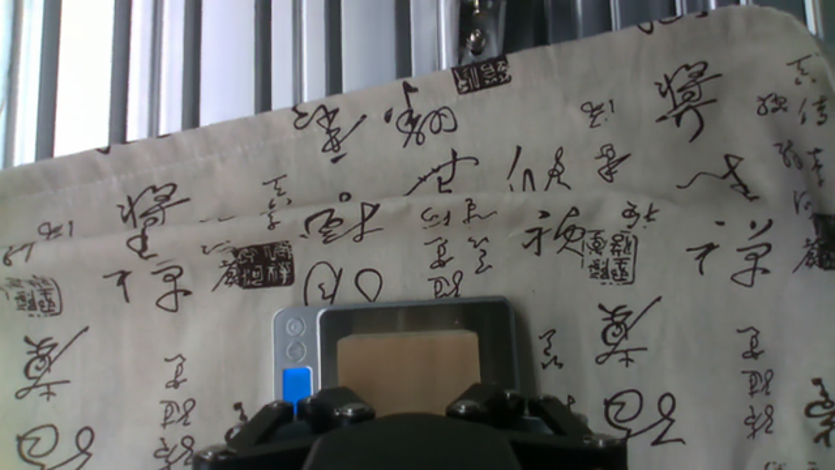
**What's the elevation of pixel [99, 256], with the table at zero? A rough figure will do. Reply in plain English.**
Measured up from the table, pixel [99, 256] is at 0.03 m.

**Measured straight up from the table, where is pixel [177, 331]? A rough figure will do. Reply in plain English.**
Relative to the table, the height of pixel [177, 331] is 0.00 m.

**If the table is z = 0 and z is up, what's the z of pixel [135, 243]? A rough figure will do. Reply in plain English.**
Measured up from the table, pixel [135, 243] is at 0.03 m.

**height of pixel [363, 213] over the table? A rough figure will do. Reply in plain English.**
Measured up from the table, pixel [363, 213] is at 0.02 m.

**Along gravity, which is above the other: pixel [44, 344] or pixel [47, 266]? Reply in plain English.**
Of pixel [44, 344] and pixel [47, 266], pixel [47, 266] is higher.

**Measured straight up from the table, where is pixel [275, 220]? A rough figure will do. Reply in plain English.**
Measured up from the table, pixel [275, 220] is at 0.03 m.

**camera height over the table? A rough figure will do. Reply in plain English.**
The lens's height over the table is 0.31 m.

